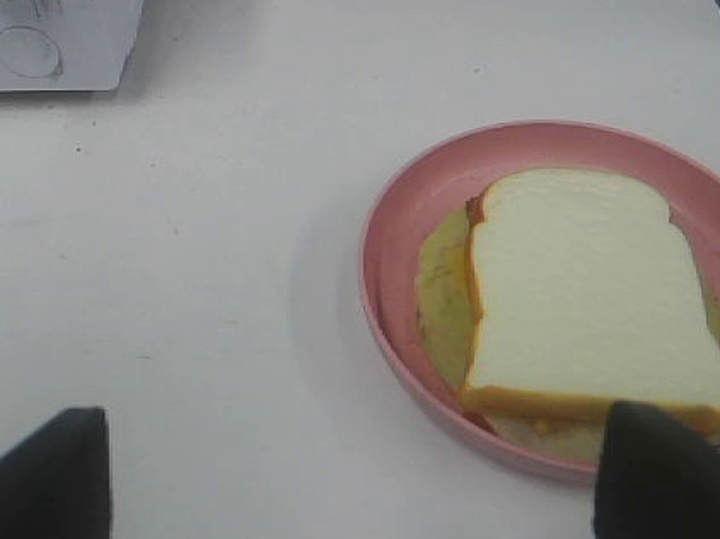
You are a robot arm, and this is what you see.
<question>Robot, how far forward along the tool axis is the small round button at column 26, row 52 from your fingertips?</question>
<answer>15.8 in</answer>
<question>Measure the sideways offset of the small round button at column 26, row 52 from the jaws.</question>
<answer>left 7.1 in</answer>
